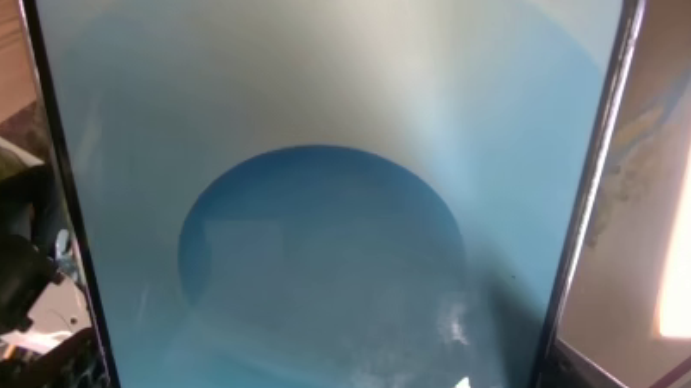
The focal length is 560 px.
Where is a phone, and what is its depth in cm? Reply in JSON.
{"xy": [331, 87], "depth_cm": 6.8}
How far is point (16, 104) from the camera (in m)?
0.695
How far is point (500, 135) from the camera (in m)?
0.070
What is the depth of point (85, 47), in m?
0.066
